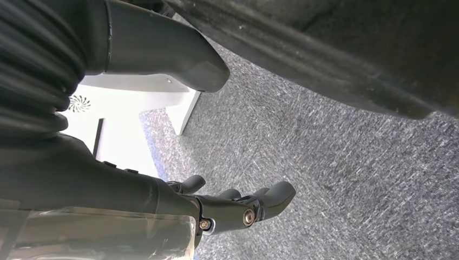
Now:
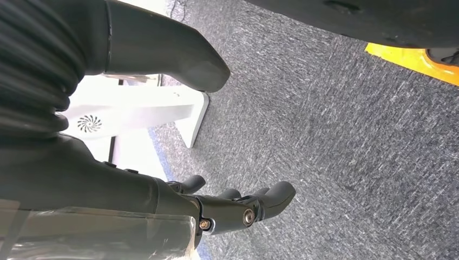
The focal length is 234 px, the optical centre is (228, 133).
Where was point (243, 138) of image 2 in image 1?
[232, 131]
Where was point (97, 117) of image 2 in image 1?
[87, 98]
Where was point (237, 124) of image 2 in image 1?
[228, 116]
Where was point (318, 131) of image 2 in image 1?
[304, 131]
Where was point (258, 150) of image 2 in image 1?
[245, 143]
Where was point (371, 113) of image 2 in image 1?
[355, 119]
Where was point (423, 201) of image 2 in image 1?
[392, 205]
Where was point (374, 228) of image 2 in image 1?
[346, 227]
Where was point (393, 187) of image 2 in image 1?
[367, 190]
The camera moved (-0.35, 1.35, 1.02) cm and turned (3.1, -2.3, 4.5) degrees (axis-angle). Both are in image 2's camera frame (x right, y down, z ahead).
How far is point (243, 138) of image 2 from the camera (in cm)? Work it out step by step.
In image 1: (232, 131)
Lens distortion: small
With the camera's turn undone = (232, 131) rotated by (-3.1, 2.3, -4.5) degrees = (242, 143)
Parallax in y = 143 − 138 = 5 px, too small to triangulate
Depth ≈ 71.2 cm
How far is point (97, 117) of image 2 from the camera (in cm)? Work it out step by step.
In image 1: (87, 98)
Lens distortion: small
With the camera's turn undone = (87, 98) rotated by (-3.1, 2.3, -4.5) degrees = (98, 122)
Parallax in y = 122 − 117 = 5 px, too small to triangulate
Depth ≈ 74.2 cm
